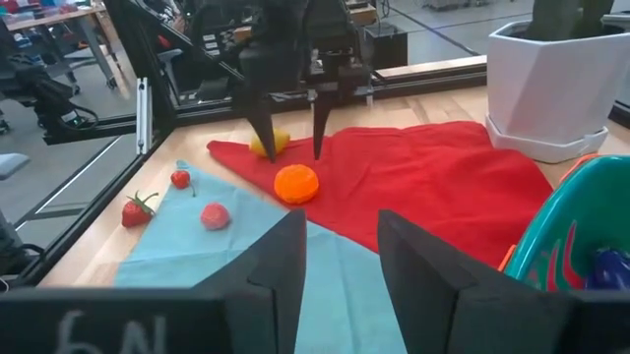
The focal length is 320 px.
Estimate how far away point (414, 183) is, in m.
0.376
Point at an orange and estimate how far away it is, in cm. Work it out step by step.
Location: (296, 183)
Endpoints: (274, 184), (318, 184)
Apparent span = 318 - 274 = 44 px
Physical span: about 5.3 cm
Distance = focal length * physical span / apparent span = 320 * 5.3 / 44 = 38.5 cm
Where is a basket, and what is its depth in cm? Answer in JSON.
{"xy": [581, 224], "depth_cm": 23.1}
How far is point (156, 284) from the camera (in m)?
0.308
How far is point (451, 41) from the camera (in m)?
3.681
